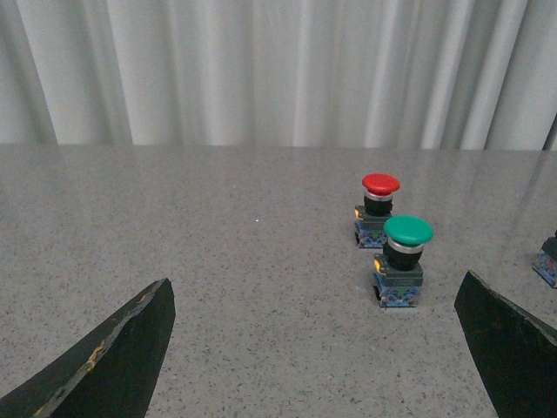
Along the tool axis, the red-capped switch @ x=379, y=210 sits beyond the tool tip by 9 in.
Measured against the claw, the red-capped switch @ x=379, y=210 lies right.
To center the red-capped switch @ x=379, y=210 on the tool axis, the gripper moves 4 in right and 4 in down.
